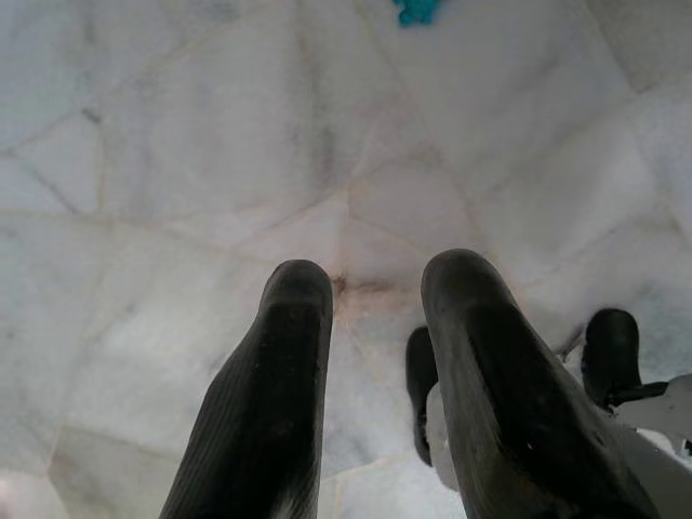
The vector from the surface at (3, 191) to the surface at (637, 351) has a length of 38.2 in.
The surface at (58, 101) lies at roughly 27.1 in from the camera.
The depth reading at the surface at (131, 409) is 26.6 in.
